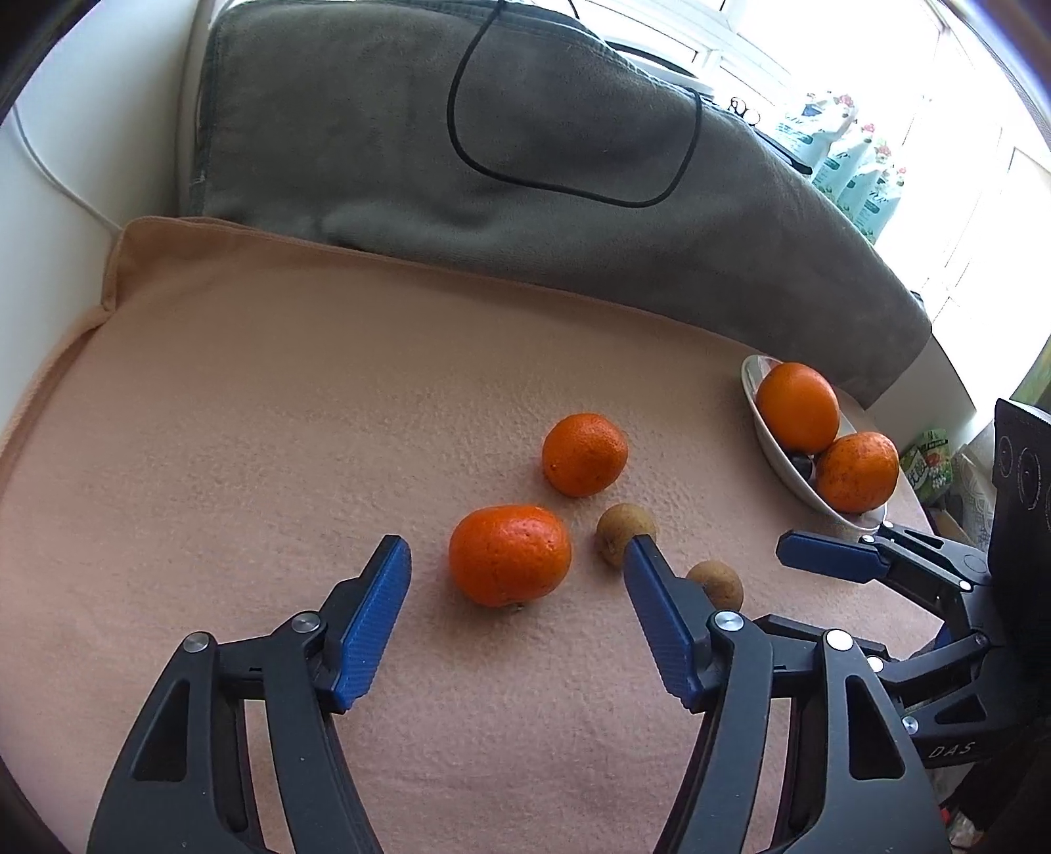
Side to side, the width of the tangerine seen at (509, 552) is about 39mm.
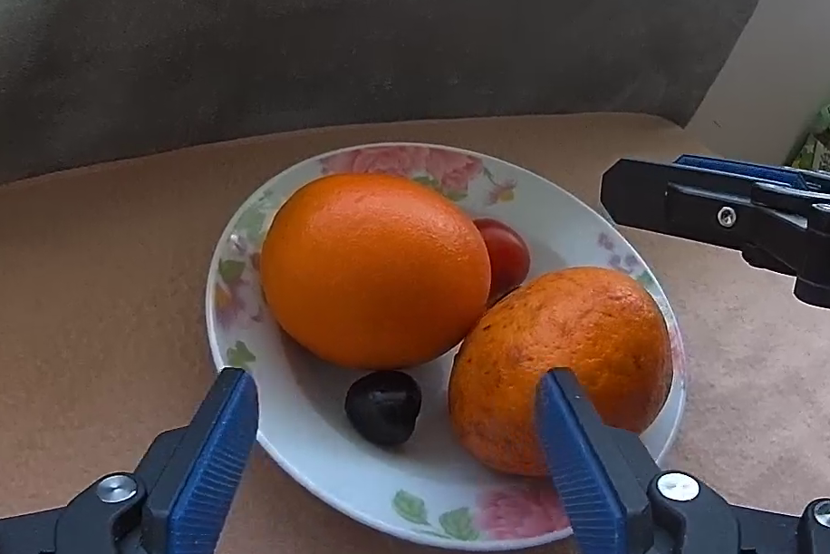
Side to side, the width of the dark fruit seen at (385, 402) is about 23mm.
